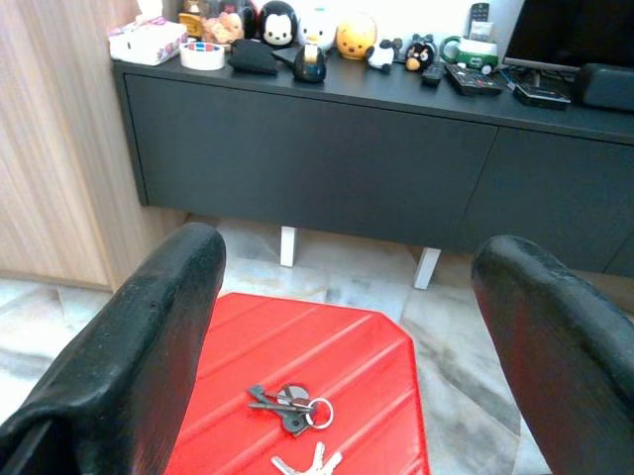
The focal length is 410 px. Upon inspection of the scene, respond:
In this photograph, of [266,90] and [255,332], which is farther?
[266,90]

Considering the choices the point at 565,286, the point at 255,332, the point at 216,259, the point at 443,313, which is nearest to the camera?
the point at 565,286

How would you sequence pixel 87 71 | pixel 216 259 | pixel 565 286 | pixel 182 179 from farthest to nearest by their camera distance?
pixel 182 179
pixel 87 71
pixel 216 259
pixel 565 286

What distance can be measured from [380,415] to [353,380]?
4.6cm

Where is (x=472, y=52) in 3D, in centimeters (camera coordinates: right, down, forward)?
(40.3, -47.4, 104.6)

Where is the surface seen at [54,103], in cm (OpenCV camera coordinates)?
(-45.2, -22.6, 69.5)

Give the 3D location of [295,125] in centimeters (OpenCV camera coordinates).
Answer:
(-4.6, -23.3, 85.9)

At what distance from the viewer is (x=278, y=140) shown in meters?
0.881

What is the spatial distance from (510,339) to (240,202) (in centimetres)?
93.2

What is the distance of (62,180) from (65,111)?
14.5 cm

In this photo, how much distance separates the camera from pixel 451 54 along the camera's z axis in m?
1.085

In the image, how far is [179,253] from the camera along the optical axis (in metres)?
0.084

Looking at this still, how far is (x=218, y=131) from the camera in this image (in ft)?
2.889

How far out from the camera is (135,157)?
3.075ft

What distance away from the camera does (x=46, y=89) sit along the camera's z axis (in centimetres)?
67.9

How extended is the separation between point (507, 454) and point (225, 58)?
104.2 cm

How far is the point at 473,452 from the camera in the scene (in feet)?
2.721

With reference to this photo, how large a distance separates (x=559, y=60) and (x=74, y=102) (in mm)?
1062

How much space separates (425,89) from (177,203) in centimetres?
64.7

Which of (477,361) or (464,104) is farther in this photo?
(477,361)

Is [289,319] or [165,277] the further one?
[289,319]

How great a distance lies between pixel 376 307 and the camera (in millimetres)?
1132

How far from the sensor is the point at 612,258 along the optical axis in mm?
968
